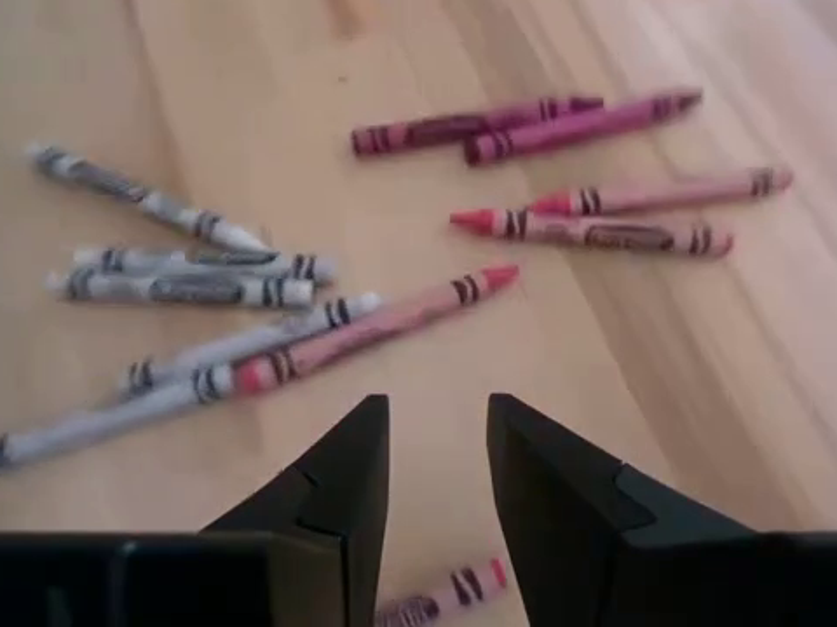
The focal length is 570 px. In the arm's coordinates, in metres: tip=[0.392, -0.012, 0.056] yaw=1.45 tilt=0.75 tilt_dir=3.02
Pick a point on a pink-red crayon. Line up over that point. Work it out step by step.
Pink-red crayon: at (492, 147)
Going straight down, the gripper lands at: (429, 456)
Gap right in the image ≈ 0.023 m
Gap up in the image ≈ 0.102 m
Image right, in the arm's axes = (cos(yaw), sin(yaw)) = (cos(1.45), sin(1.45)) = (0.121, 0.993)
Image up, in the arm's axes = (-sin(yaw), cos(yaw)) = (-0.993, 0.121)
Move = gap right × image right + gap up × image up = 0.023 × (0.121, 0.993) + 0.102 × (-0.993, 0.121) = (-0.099, 0.035) m
Goal = tip + move = (0.392, -0.012) + (-0.099, 0.035) = (0.293, 0.023) m
Length of the move = √((-0.099)² + 0.035²) = 0.105 m
Lined up to begin with (within 0.02 m)? 0.105 ≥ 0.02, so no
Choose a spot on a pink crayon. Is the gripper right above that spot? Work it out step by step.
Pink crayon: at (698, 241)
Going straight down, the gripper lands at: (429, 456)
Gap right in the image ≈ 0.088 m
Gap up in the image ≈ 0.068 m
Image right, in the arm's axes = (cos(yaw), sin(yaw)) = (cos(1.45), sin(1.45)) = (0.121, 0.993)
Image up, in the arm's axes = (-sin(yaw), cos(yaw)) = (-0.993, 0.121)
Move = gap right × image right + gap up × image up = 0.088 × (0.121, 0.993) + 0.068 × (-0.993, 0.121) = (-0.057, 0.096) m
Goal = tip + move = (0.392, -0.012) + (-0.057, 0.096) = (0.335, 0.084) m
Length of the move = √((-0.057)² + 0.096²) = 0.112 m
Lined up (within 0.02 m)? 0.112 ≥ 0.02, so no
